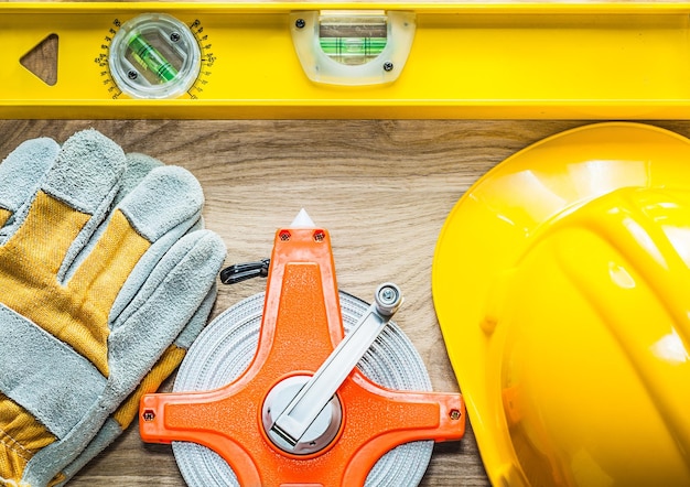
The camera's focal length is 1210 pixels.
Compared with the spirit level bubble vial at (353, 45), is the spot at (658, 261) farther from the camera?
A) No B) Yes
A)
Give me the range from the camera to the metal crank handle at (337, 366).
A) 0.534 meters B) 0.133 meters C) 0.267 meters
A)
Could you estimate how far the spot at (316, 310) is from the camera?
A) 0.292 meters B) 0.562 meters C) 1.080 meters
B)
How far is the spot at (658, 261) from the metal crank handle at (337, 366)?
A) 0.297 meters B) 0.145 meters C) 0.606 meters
B)
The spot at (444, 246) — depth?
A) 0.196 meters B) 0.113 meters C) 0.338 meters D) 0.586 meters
D)
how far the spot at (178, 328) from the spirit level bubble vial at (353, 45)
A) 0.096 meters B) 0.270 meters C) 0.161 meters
C)
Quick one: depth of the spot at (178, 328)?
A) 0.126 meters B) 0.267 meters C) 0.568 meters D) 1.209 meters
C)
